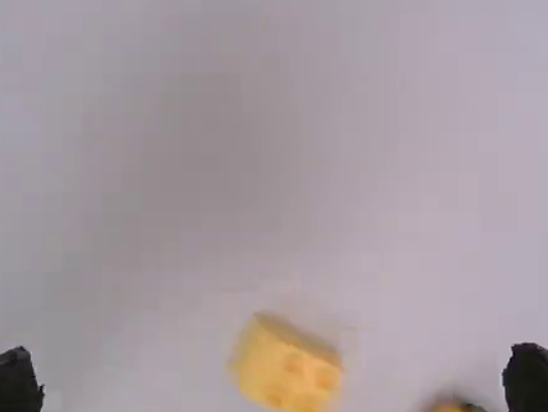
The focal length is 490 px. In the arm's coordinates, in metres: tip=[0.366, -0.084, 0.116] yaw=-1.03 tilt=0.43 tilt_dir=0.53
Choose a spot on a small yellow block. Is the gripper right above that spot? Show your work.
Small yellow block: pixel (287, 371)
Going straight down, the gripper lands at: (270, 259)
Error right in the image: about 0.007 m
Error up in the image: about -0.050 m
Image right, in the arm's axes = (cos(yaw), sin(yaw)) = (cos(-1.03), sin(-1.03)) = (0.515, -0.857)
Image up, in the arm's axes = (-sin(yaw), cos(yaw)) = (0.857, 0.515)
Move = error right * image right + error up * image up = 0.007 * (0.515, -0.857) + (-0.050) * (0.857, 0.515) = (-0.039, -0.032) m
Goal = tip + move = (0.366, -0.084) + (-0.039, -0.032) = (0.327, -0.116) m
Length of the move = sqrt((-0.039)^2 + (-0.032)^2) = 0.050 m
Lined up (within 0.02 m)? 0.050 >= 0.02, so no
